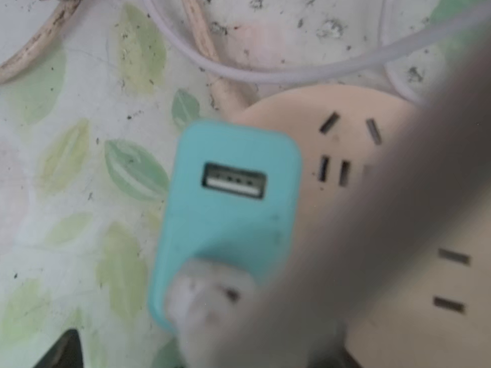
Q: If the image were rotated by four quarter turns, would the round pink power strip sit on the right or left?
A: right
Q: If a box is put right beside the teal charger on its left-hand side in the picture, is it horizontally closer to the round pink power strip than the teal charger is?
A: no
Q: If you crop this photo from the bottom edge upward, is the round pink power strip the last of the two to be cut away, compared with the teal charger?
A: no
